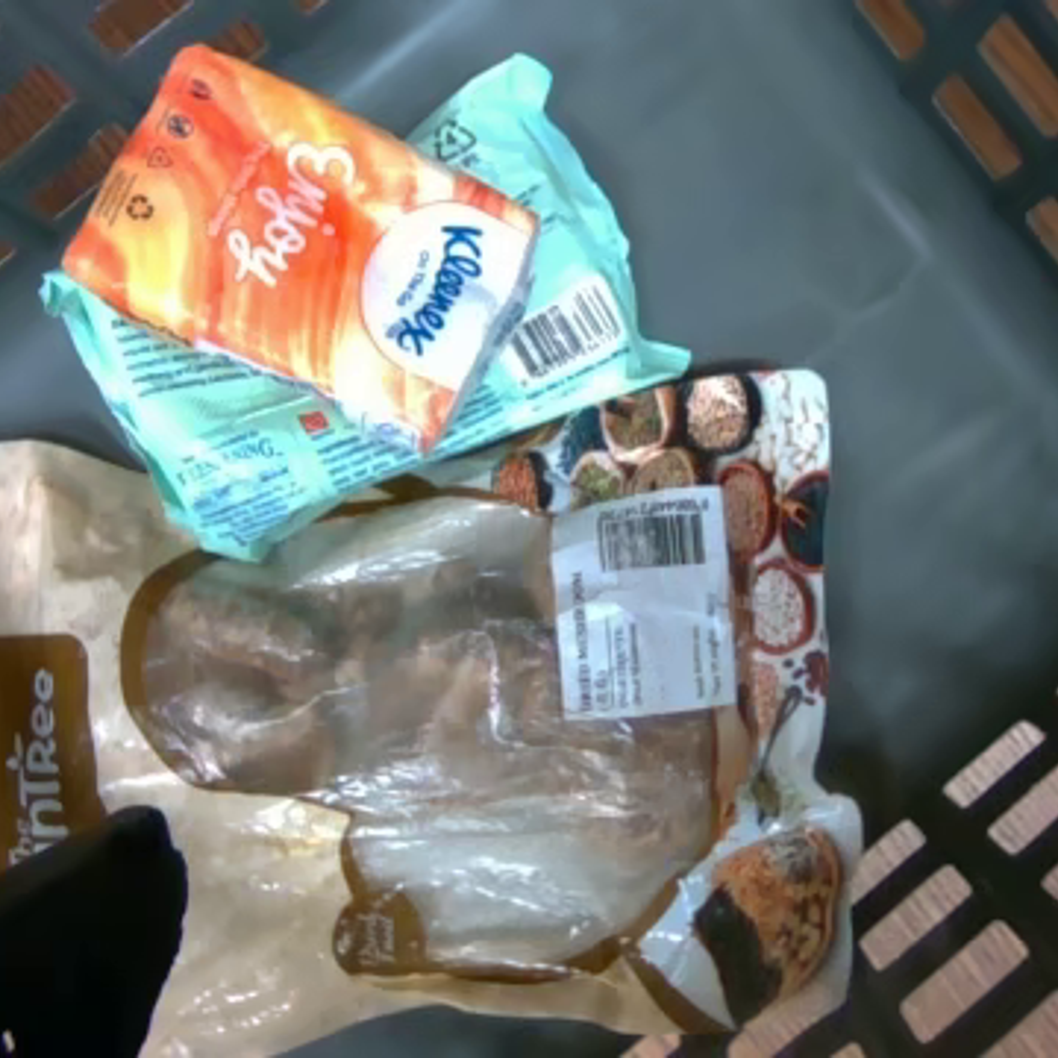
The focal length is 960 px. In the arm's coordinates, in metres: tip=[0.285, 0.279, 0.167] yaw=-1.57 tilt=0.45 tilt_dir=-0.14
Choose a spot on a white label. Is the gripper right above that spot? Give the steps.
White label: pixel (642, 556)
Where the gripper would land: (626, 675)
Gap right in the picture: about 0.004 m
Gap up in the picture: about 0.027 m
Picture right, in the arm's axes = (cos(yaw), sin(yaw)) = (cos(-1.57), sin(-1.57)) = (0.001, -1.000)
Picture up, in the arm's axes = (-sin(yaw), cos(yaw)) = (1.000, 0.001)
Move = gap right * picture right + gap up * picture up = 0.004 * (0.001, -1.000) + 0.027 * (1.000, 0.001) = (0.027, -0.004) m
Goal = tip + move = (0.285, 0.279) + (0.027, -0.004) = (0.312, 0.275) m
Distance to move = sqrt(0.027^2 + (-0.004)^2) = 0.027 m
Lined up (within 0.02 m)? 0.027 >= 0.02, so no
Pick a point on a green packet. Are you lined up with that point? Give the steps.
Green packet: pixel (248, 445)
Where the gripper would land: (626, 675)
Gap right in the picture: about -0.083 m
Gap up in the picture: about 0.051 m
Picture right, in the arm's axes = (cos(yaw), sin(yaw)) = (cos(-1.57), sin(-1.57)) = (0.001, -1.000)
Picture up, in the arm's axes = (-sin(yaw), cos(yaw)) = (1.000, 0.001)
Move = gap right * picture right + gap up * picture up = -0.083 * (0.001, -1.000) + 0.051 * (1.000, 0.001) = (0.051, 0.083) m
Goal = tip + move = (0.285, 0.279) + (0.051, 0.083) = (0.336, 0.362) m
Distance to move = sqrt(0.051^2 + 0.083^2) = 0.097 m
Lined up (within 0.02 m)? 0.097 >= 0.02, so no
